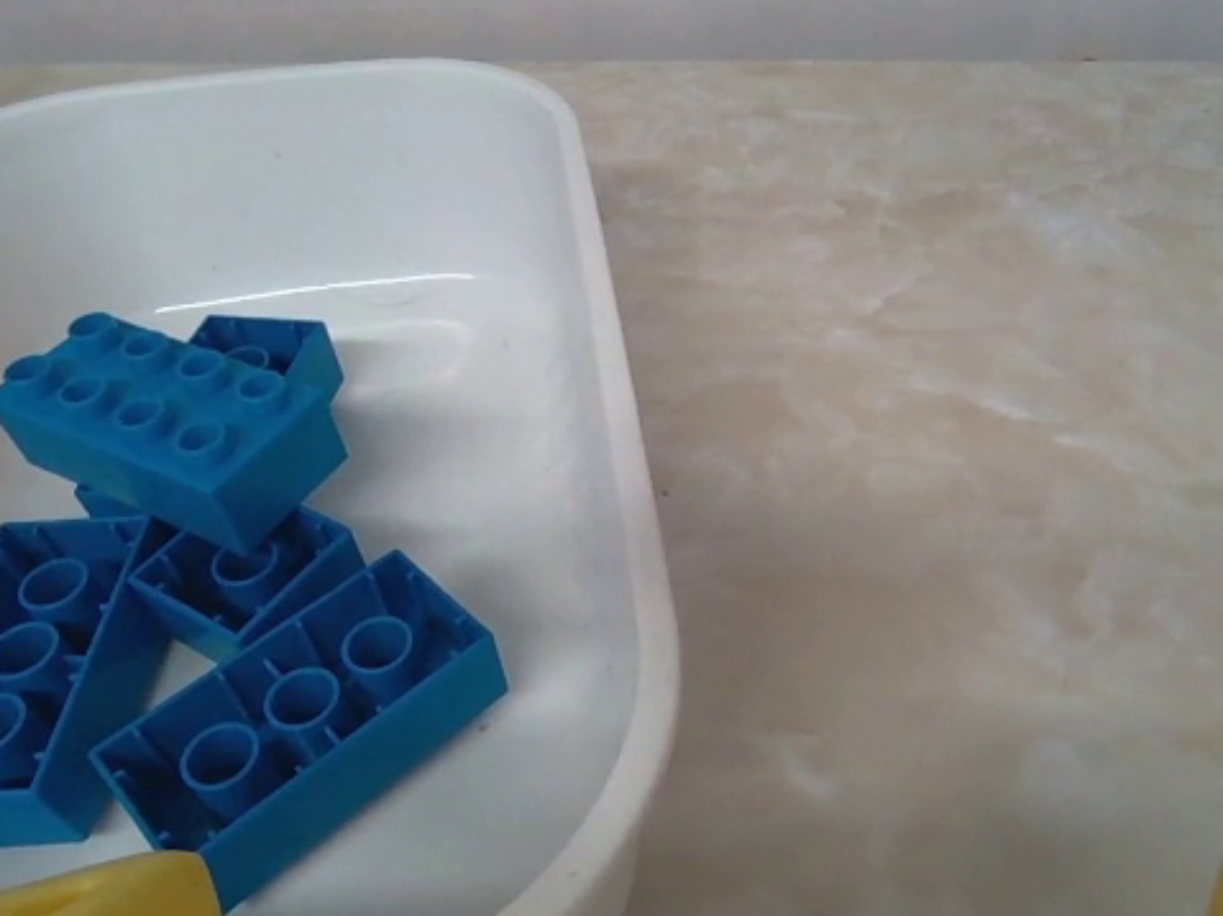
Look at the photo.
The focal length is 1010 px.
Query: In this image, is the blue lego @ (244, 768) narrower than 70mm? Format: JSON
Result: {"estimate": true}
